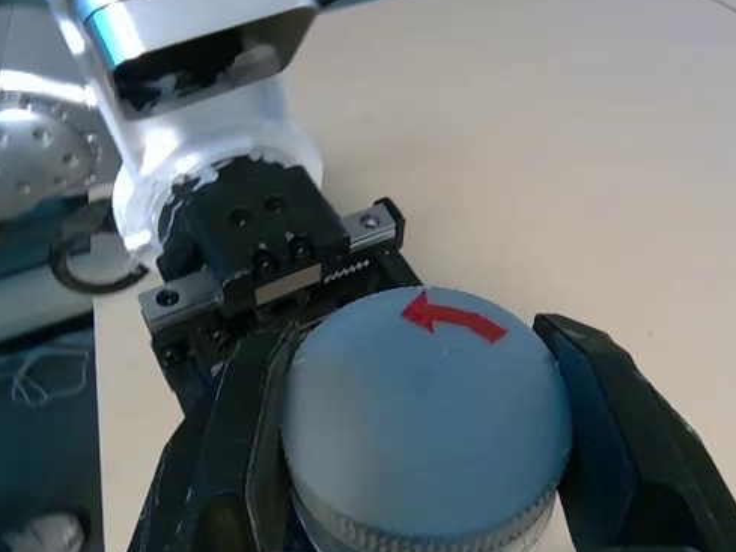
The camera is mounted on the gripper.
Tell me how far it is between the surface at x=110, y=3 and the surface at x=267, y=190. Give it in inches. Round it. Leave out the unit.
2
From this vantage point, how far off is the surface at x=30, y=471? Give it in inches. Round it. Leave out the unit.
41
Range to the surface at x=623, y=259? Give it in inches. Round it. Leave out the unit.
15
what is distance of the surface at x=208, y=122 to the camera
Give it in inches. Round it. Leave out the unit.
6
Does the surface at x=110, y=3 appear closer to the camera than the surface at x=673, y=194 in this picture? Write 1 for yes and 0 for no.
1
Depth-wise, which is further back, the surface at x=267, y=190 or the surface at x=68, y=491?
surface at x=68, y=491
